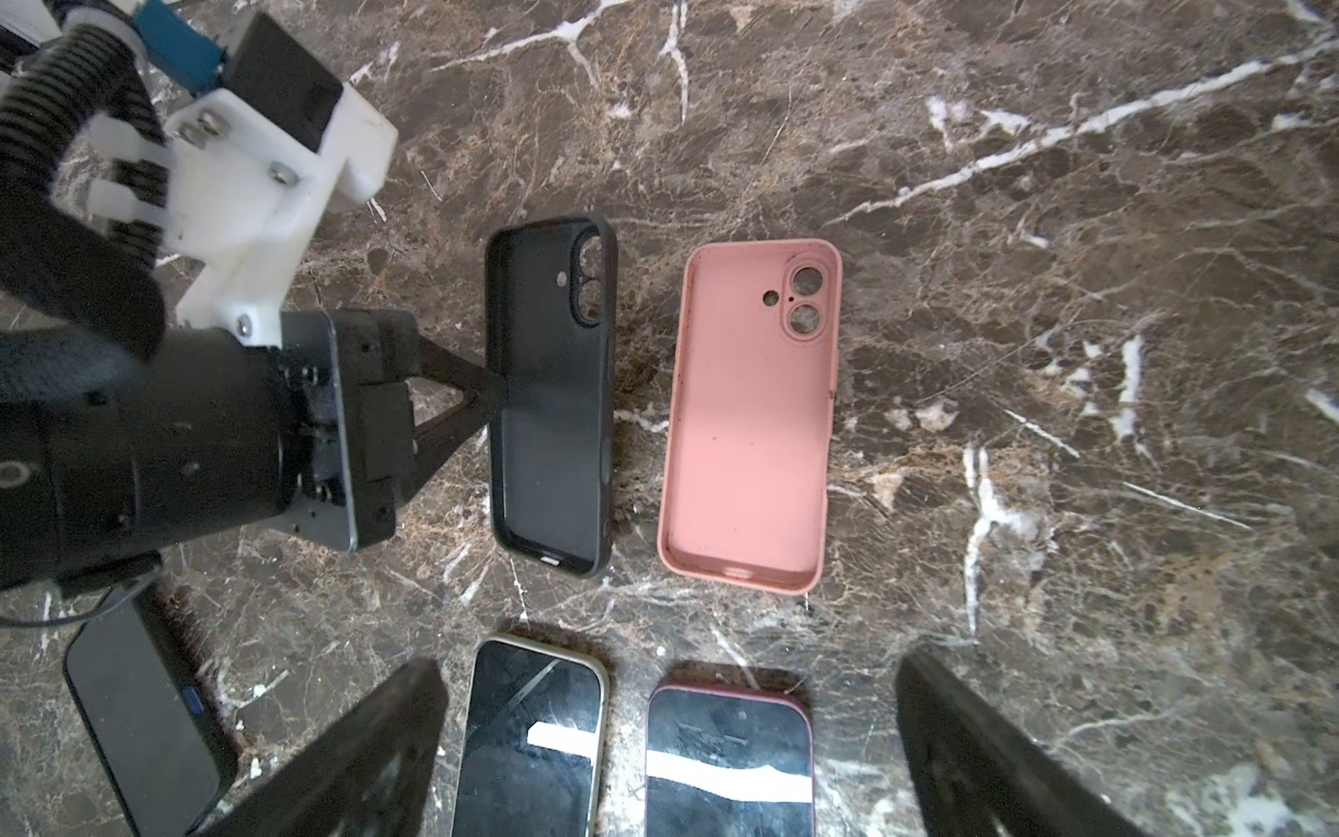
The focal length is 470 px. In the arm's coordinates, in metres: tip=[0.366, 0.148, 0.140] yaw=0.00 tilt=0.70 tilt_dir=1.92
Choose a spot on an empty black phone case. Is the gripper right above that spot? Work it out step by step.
Empty black phone case: pixel (551, 405)
Where the gripper would land: (739, 585)
Gap right in the image ~ -0.083 m
Gap up in the image ~ 0.077 m
Image right, in the arm's axes = (cos(yaw), sin(yaw)) = (cos(0.00), sin(0.00)) = (1.000, 0.000)
Image up, in the arm's axes = (-sin(yaw), cos(yaw)) = (0.000, 1.000)
Move = gap right * image right + gap up * image up = -0.083 * (1.000, 0.000) + 0.077 * (0.000, 1.000) = (-0.083, 0.077) m
Target = tip + move = (0.366, 0.148) + (-0.083, 0.077) = (0.283, 0.225) m
Length of the move = sqrt((-0.083)**2 + 0.077**2) = 0.113 m
Lined up (within 0.02 m)? 0.113 >= 0.02, so no
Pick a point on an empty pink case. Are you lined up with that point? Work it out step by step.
Empty pink case: pixel (754, 420)
Where the gripper would land: (739, 585)
Gap right in the image ~ 0.009 m
Gap up in the image ~ 0.069 m
Image right, in the arm's axes = (cos(yaw), sin(yaw)) = (cos(0.00), sin(0.00)) = (1.000, 0.000)
Image up, in the arm's axes = (-sin(yaw), cos(yaw)) = (0.000, 1.000)
Move = gap right * image right + gap up * image up = 0.009 * (1.000, 0.000) + 0.069 * (0.000, 1.000) = (0.009, 0.069) m
Target = tip + move = (0.366, 0.148) + (0.009, 0.069) = (0.375, 0.217) m
Length of the move = sqrt(0.009**2 + 0.069**2) = 0.070 m
Lined up (within 0.02 m)? 0.070 >= 0.02, so no
